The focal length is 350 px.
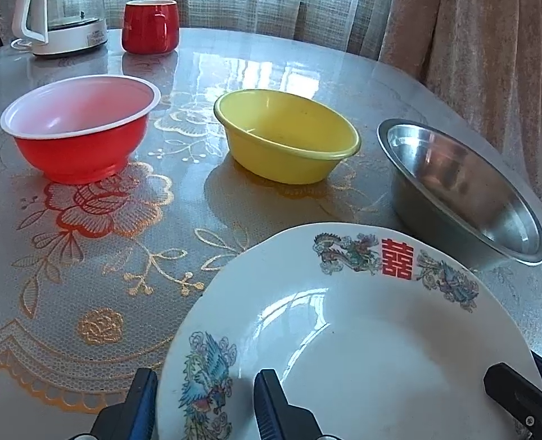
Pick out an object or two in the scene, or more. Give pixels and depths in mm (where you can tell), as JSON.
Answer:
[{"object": "yellow bowl", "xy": [286, 136], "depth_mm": 317}, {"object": "red bowl", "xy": [81, 131]}, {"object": "steel bowl", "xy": [460, 193], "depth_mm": 312}, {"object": "glass kettle", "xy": [61, 7]}, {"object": "white plate", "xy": [353, 361], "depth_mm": 155}, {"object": "red mug", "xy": [151, 27], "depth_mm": 439}]

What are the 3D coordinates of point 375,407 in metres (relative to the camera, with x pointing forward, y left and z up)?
(0.141, -0.053, -0.085)

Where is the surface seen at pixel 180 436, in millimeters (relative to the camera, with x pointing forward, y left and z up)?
(87, 26, -65)

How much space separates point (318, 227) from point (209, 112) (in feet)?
0.716

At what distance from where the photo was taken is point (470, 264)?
0.237 metres

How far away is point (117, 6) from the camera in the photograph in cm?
78.6

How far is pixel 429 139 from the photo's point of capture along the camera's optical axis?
0.979ft

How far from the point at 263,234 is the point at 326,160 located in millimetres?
68

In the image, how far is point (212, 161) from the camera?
0.272 metres

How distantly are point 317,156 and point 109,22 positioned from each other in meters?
0.915

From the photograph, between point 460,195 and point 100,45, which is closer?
point 460,195

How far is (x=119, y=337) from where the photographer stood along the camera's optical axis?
14.5cm

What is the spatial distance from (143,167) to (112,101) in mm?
68

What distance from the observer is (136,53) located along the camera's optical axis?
0.473 m

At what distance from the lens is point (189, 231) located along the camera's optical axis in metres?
0.208

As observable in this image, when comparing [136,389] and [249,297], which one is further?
[249,297]

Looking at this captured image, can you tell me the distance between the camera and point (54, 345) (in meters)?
0.131
